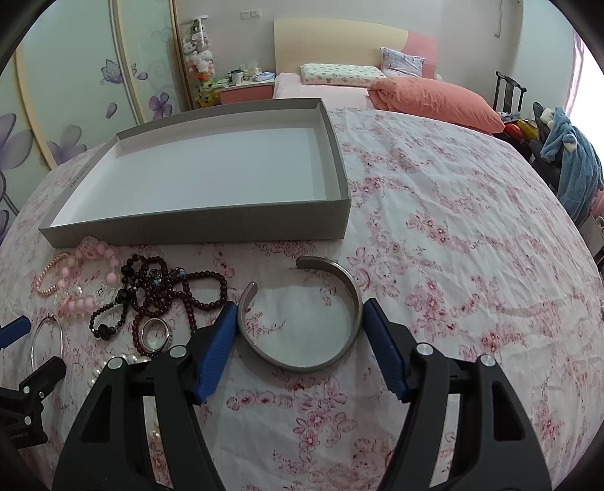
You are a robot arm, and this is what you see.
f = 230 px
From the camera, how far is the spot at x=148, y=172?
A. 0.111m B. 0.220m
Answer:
B
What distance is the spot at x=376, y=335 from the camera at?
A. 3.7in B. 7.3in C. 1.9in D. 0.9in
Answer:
A
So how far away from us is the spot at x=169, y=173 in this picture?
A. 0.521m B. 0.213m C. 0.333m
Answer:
B
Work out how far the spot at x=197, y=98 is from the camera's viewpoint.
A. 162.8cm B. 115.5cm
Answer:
A
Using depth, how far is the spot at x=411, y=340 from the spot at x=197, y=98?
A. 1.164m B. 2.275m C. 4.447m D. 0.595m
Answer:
B
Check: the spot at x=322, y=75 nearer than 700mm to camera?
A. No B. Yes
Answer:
A
